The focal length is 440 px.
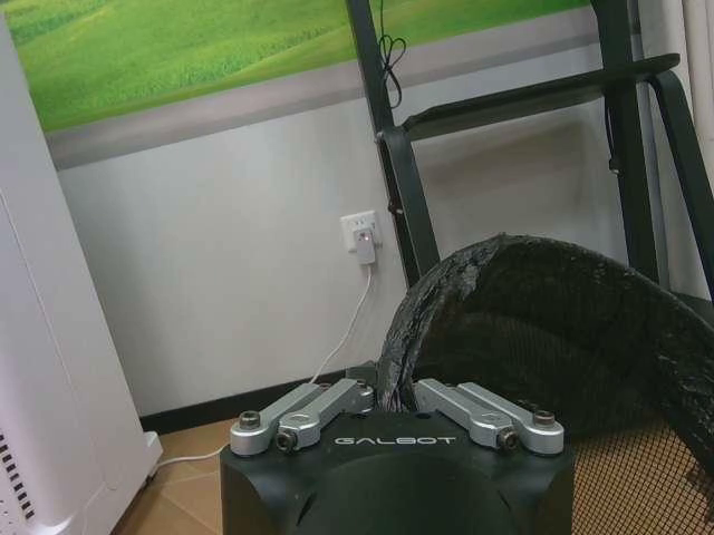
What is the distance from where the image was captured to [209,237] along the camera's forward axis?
1.034m

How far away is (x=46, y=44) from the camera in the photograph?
0.943 meters

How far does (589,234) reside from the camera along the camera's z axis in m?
1.071

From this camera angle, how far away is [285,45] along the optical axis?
0.967 meters

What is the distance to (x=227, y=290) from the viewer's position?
1.058m

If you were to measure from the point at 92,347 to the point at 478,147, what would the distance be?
2.920 ft

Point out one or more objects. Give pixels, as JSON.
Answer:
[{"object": "bin", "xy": [536, 313]}]

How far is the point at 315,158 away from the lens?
101.3 cm

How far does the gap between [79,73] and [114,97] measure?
8.6cm

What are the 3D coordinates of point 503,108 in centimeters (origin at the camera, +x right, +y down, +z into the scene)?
(26.0, -29.7, 77.6)

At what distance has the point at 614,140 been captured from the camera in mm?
945

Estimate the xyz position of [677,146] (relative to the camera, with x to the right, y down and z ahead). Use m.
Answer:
(0.582, -0.235, 0.790)

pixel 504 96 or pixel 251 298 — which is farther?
pixel 251 298

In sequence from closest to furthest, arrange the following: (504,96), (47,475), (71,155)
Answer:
1. (47,475)
2. (504,96)
3. (71,155)

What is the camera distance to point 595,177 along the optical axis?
1.049 m

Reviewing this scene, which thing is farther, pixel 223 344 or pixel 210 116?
pixel 223 344

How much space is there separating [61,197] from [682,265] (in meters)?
1.277

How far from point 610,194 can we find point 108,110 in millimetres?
1185
